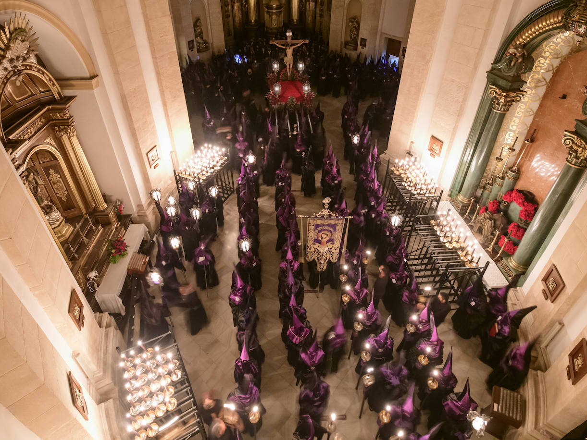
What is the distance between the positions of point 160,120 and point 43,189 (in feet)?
11.9

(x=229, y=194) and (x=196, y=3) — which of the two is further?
(x=196, y=3)

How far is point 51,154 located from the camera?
289 inches

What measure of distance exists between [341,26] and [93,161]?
16.8m

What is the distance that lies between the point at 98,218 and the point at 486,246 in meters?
9.25

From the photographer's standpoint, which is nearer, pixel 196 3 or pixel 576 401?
pixel 576 401

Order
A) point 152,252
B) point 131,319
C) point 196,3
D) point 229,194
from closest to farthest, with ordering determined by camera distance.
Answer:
point 131,319
point 152,252
point 229,194
point 196,3

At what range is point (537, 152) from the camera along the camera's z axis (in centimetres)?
813

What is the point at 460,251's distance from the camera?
7.68 m

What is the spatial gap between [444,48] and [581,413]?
8246mm

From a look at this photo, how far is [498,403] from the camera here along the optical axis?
5.84m

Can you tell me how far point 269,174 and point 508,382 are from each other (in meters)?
8.26

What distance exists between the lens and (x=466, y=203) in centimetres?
957

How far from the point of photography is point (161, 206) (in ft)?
30.6

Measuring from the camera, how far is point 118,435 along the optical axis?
5.07 m

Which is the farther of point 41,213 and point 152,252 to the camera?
point 152,252

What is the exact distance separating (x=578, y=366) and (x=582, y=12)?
17.8ft

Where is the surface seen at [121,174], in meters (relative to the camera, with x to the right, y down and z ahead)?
(-4.13, -1.09, 8.56)

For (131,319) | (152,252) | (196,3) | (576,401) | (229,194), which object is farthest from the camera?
(196,3)

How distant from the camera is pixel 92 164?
332 inches

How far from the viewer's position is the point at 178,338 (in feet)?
23.9

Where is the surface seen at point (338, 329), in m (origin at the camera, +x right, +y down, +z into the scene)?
(0.76, 1.87, 6.20)

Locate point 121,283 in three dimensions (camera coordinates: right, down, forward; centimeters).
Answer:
(-371, 137, 769)
